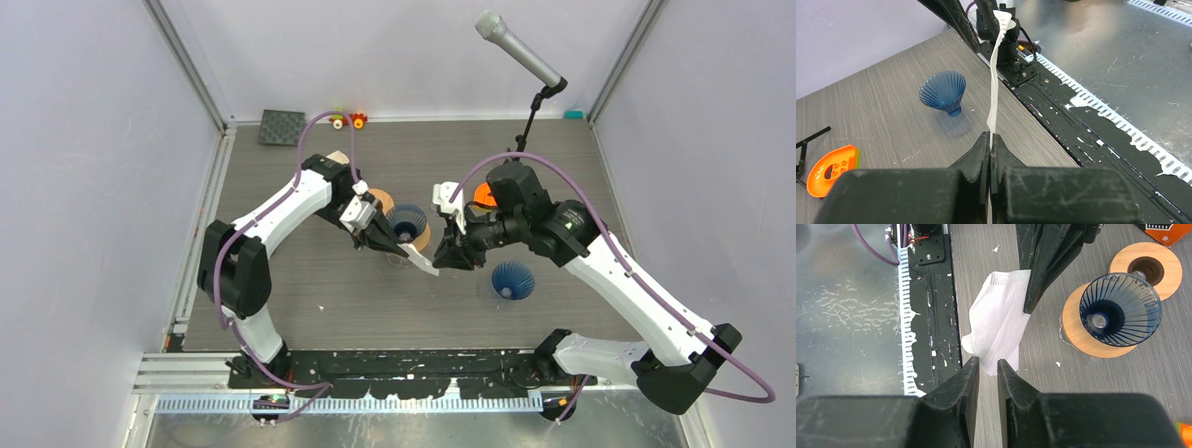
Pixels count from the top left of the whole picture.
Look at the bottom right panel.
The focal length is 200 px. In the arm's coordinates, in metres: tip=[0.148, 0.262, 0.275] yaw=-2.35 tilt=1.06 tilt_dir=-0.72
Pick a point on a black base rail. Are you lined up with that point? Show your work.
Black base rail: pixel (936, 317)
Going straight down, the gripper lands at: (1004, 371)
Gap right in the picture ~ -0.148 m
Gap up in the picture ~ 0.118 m
Picture right, in the arm's axes = (cos(yaw), sin(yaw)) = (cos(-2.35), sin(-2.35)) = (-0.703, -0.711)
Picture up, in the arm's axes = (-sin(yaw), cos(yaw)) = (0.711, -0.703)
Move = gap right * picture right + gap up * picture up = -0.148 * (-0.703, -0.711) + 0.118 * (0.711, -0.703) = (0.188, 0.022) m
Goal = tip + move = (0.148, 0.262) + (0.188, 0.022) = (0.336, 0.284) m
Distance to move = sqrt(0.188**2 + 0.022**2) = 0.189 m
Lined up (within 0.02 m)? 0.189 >= 0.02, so no
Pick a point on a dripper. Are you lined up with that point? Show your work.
Dripper: pixel (1120, 310)
Going straight down, the gripper lands at: (1004, 371)
Gap right in the picture ~ 0.179 m
Gap up in the picture ~ 0.086 m
Picture right, in the arm's axes = (cos(yaw), sin(yaw)) = (cos(-2.35), sin(-2.35)) = (-0.703, -0.711)
Picture up, in the arm's axes = (-sin(yaw), cos(yaw)) = (0.711, -0.703)
Move = gap right * picture right + gap up * picture up = 0.179 * (-0.703, -0.711) + 0.086 * (0.711, -0.703) = (-0.065, -0.188) m
Goal = tip + move = (0.148, 0.262) + (-0.065, -0.188) = (0.083, 0.074) m
Distance to move = sqrt((-0.065)**2 + (-0.188)**2) = 0.199 m
Lined up (within 0.02 m)? 0.199 >= 0.02, so no
